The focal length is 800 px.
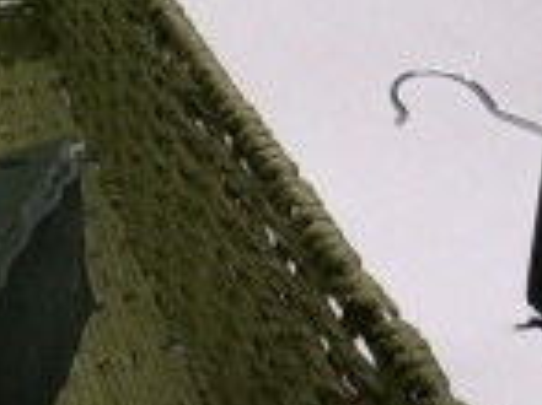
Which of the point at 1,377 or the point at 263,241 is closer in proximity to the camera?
the point at 1,377

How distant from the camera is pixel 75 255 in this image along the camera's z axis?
0.102 m

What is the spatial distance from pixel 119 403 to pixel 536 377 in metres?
0.144

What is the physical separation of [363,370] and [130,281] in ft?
0.491

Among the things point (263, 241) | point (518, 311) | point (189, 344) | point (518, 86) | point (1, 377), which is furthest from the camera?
point (518, 86)

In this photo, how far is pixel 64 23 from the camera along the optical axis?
33.1cm

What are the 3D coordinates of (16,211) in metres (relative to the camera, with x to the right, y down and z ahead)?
(-0.028, 0.001, 0.086)

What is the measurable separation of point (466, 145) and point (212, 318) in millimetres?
181

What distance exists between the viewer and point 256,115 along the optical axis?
0.177 m

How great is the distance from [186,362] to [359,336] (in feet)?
0.413

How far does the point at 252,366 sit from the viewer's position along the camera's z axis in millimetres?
212

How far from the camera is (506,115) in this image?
1.272 ft

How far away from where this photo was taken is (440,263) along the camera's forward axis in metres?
0.316

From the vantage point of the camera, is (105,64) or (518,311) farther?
(518,311)

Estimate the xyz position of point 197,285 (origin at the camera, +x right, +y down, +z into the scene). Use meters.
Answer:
(-0.022, 0.025, 0.242)

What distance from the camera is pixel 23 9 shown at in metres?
0.391

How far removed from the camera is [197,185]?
0.716ft

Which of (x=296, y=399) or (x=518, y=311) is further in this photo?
(x=518, y=311)

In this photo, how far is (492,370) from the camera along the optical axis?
0.928ft

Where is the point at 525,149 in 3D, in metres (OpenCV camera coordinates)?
(0.117, -0.025, 0.371)

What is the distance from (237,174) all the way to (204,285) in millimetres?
57

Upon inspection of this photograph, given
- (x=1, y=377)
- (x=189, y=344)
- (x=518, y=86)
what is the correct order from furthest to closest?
(x=518, y=86)
(x=189, y=344)
(x=1, y=377)

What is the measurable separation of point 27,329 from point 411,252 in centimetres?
24.8
